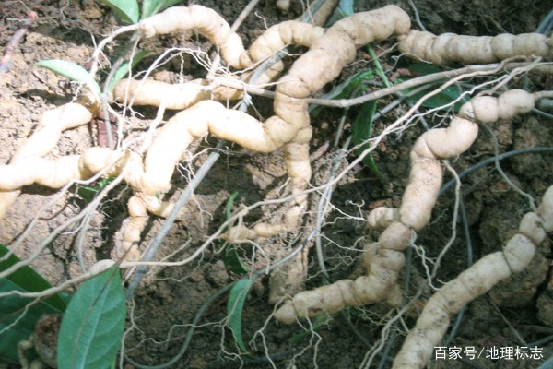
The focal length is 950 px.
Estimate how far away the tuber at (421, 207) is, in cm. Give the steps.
Endpoints: (275, 317), (535, 94)
Real size: about 19.2 cm
Apparent size = sqrt((535 - 275)^2 + (317 - 94)^2) = 343 px
Distance from the camera = focal length * real size / apparent size = 950 * 19.2 / 343 = 53.2 cm
